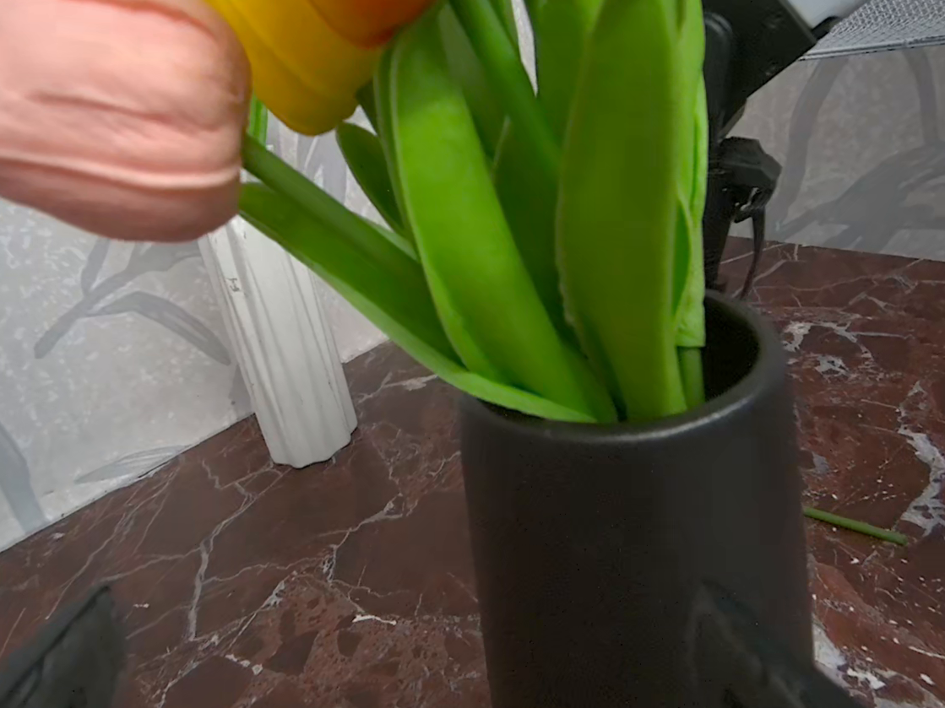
<question>Suppose the image is mirrored top-to-bottom; is the black cylinder at (x=613, y=515) then positioned higher in it than the pink tulip at (x=73, y=99)?</question>
<answer>yes</answer>
<question>Copying the photo's arrangement of the black cylinder at (x=613, y=515) and the pink tulip at (x=73, y=99) onto a shelf, which side would the pink tulip at (x=73, y=99) occupy, left or right?</question>
<answer>left</answer>
<question>If a laser pointer's dot moved from the black cylinder at (x=613, y=515) to the pink tulip at (x=73, y=99) on a screen displaying this picture, would it travel left or right?</question>
<answer>left</answer>
